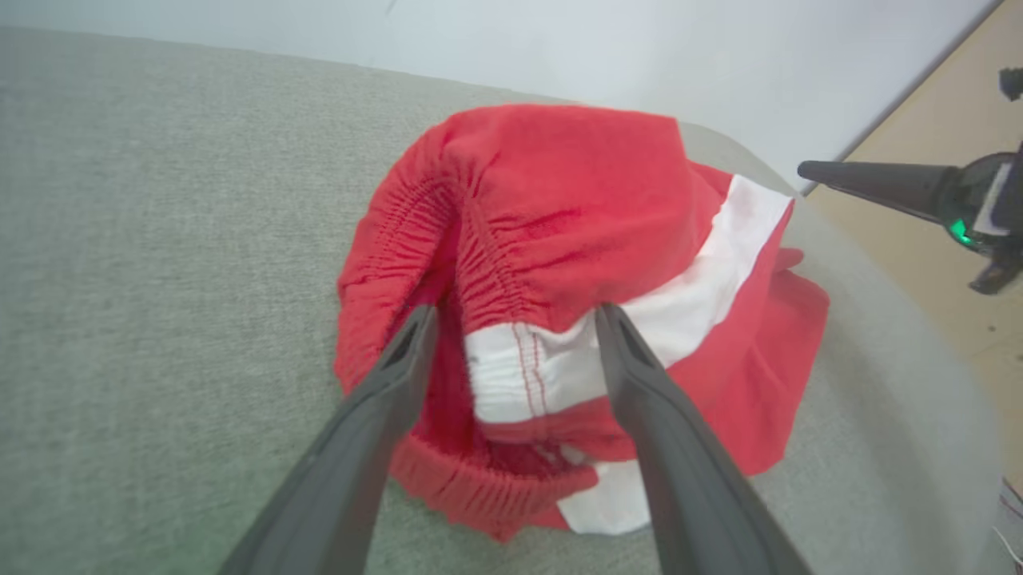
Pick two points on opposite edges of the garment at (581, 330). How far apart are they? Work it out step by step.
Actual span ≈ 13.6 cm
Opposite edges: (573, 531), (590, 107)
Apparent span = sqrt((590 - 573)^2 + (531 - 107)^2) = 424 px
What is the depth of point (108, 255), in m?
0.123
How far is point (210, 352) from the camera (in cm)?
11.8
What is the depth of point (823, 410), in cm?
22.6
